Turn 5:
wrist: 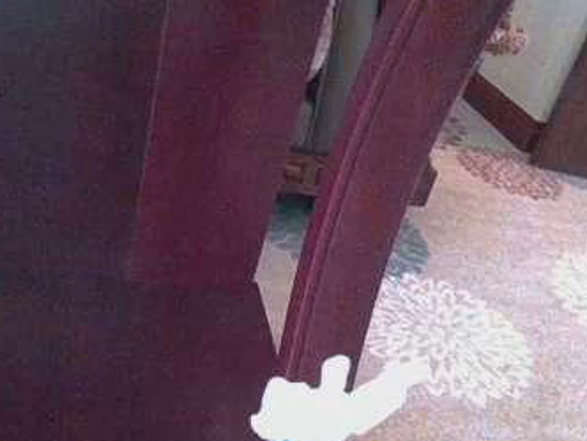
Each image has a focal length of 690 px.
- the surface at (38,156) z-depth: 0.839 m
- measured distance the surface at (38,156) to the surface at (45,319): 0.197 m
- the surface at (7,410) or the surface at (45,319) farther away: The surface at (45,319)
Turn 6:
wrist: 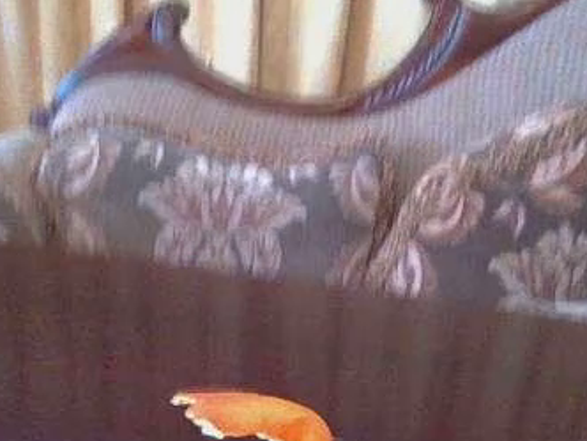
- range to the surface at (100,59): 1.592 m
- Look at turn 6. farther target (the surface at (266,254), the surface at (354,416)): The surface at (266,254)
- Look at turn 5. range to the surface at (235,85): 0.851 m
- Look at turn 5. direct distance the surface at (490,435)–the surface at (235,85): 0.603 m
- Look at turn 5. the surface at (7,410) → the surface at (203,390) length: 0.220 m
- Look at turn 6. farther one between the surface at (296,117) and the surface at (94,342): The surface at (296,117)
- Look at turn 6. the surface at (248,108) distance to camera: 1.547 m
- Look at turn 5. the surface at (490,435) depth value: 0.980 m
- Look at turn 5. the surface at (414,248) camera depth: 1.414 m
